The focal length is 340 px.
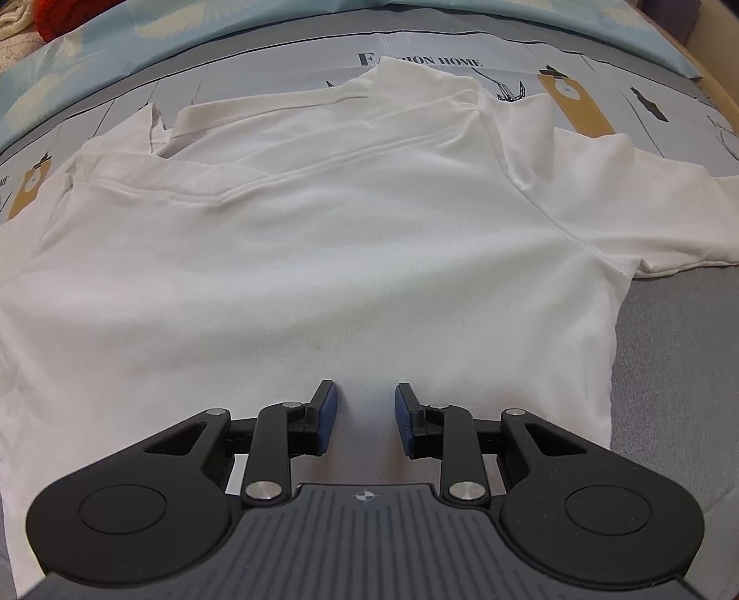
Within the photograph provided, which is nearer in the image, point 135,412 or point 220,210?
point 135,412

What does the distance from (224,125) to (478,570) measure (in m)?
0.337

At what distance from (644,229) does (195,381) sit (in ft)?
1.192

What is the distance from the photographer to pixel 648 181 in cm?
24.9

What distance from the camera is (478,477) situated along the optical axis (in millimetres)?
62

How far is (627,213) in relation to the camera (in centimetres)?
23.1

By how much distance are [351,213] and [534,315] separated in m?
0.132

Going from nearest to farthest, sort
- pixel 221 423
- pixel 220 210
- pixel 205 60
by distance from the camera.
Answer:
1. pixel 221 423
2. pixel 220 210
3. pixel 205 60

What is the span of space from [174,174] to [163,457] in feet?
0.862

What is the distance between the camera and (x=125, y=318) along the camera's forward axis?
19.7cm

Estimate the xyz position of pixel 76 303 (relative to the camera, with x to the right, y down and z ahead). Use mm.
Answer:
(-232, -5, 205)

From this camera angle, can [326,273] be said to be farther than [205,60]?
No

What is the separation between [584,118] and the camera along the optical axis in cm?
27.4

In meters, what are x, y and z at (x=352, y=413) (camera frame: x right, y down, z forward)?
(-0.008, 0.054, 0.173)

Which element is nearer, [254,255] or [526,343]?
[526,343]

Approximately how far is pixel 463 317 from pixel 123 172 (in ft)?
1.052

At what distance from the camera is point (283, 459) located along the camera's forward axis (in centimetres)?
6.9

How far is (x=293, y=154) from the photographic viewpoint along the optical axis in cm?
24.6

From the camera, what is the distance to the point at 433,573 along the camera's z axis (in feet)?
0.127

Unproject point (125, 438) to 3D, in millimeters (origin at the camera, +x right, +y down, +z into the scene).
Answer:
(-155, 82, 171)

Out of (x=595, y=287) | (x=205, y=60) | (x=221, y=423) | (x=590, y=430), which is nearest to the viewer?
(x=221, y=423)

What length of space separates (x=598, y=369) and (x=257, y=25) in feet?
1.781

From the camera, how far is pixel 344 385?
0.178m
